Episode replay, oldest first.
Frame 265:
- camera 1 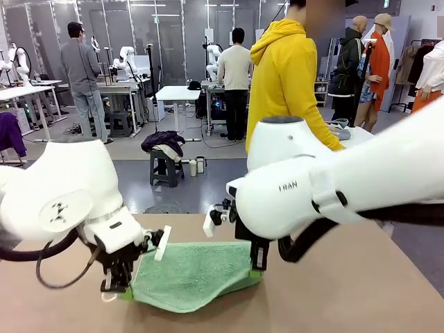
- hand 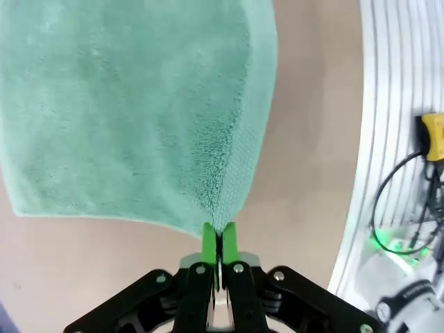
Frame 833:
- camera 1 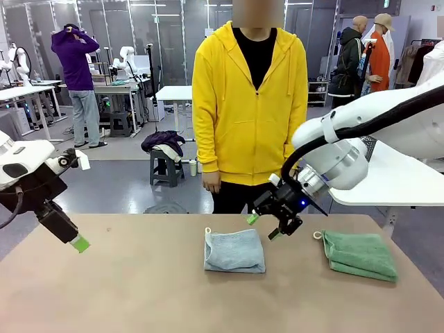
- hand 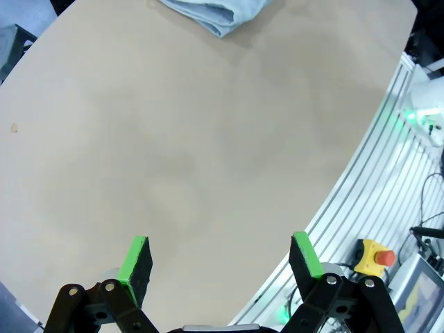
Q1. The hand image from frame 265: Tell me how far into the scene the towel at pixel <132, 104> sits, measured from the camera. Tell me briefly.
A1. Around 8.3 in.

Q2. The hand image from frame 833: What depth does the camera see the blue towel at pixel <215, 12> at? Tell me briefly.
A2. It's about 14.7 in away.

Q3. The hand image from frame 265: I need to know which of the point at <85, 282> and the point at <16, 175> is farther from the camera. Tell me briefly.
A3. The farther one is the point at <85, 282>.

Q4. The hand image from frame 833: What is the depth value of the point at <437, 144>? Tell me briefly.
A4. The depth is 22.2 in.

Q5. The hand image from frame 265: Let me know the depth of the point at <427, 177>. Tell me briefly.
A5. The depth is 15.2 in.

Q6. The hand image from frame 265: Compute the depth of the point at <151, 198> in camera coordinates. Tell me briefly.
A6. 9.3 in from the camera.

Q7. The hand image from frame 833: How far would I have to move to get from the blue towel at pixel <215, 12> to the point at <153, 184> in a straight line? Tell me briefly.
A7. I'd say 11.9 in.

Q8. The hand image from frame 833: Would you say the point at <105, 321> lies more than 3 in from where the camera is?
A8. yes

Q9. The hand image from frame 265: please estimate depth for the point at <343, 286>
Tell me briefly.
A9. That's 18.1 in.

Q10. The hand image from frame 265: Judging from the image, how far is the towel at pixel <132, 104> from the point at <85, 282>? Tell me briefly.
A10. Roughly 9.6 in in a straight line.

